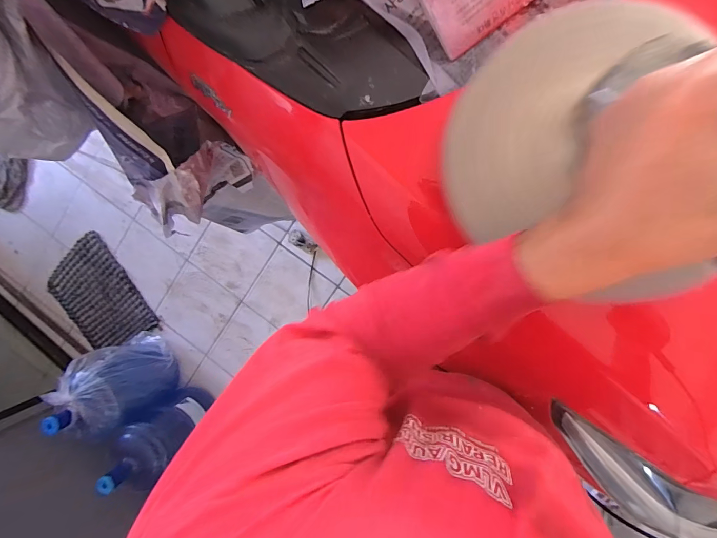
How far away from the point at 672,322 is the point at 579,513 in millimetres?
863

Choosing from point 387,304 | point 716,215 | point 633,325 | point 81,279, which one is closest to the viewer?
point 716,215

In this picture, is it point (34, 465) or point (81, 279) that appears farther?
point (81, 279)

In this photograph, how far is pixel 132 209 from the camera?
1512 mm

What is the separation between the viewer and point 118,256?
59.73 inches

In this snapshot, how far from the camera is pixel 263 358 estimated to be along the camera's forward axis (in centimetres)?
28.6

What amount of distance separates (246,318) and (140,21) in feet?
3.979

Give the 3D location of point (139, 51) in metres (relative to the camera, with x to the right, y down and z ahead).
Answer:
(-0.342, -0.341, 0.567)

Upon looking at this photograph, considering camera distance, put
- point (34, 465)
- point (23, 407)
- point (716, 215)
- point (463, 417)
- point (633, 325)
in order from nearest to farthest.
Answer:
point (716, 215) → point (463, 417) → point (633, 325) → point (34, 465) → point (23, 407)

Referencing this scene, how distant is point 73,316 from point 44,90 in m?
1.497

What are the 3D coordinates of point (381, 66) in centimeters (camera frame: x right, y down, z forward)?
(2.4, -21.0, 37.6)

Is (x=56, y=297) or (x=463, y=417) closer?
(x=463, y=417)

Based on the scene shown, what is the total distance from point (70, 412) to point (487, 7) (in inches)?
59.16

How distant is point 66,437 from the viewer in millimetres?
1151

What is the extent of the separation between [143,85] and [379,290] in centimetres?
58.0

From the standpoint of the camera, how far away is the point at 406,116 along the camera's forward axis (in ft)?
1.248

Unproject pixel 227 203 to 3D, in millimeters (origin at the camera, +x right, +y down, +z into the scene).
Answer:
(-325, -164, 899)

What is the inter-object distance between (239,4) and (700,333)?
1.151 meters

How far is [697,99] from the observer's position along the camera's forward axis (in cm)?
14.7

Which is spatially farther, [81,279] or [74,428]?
[81,279]

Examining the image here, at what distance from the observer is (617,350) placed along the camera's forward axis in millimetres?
571

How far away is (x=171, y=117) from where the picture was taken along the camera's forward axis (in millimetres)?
692

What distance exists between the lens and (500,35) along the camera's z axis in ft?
1.151
